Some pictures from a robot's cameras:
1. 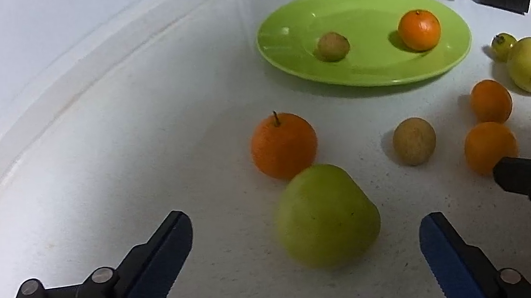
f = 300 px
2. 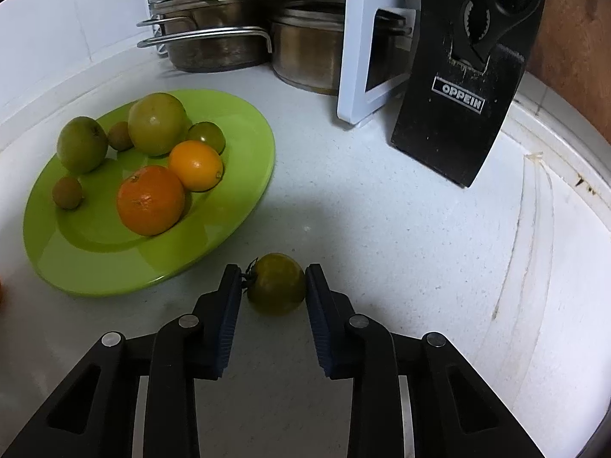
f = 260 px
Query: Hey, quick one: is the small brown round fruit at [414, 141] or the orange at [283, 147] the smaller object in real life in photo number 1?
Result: small brown round fruit
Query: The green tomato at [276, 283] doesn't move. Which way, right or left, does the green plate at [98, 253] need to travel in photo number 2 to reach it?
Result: right
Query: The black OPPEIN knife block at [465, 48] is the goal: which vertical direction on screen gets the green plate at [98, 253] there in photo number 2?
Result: up
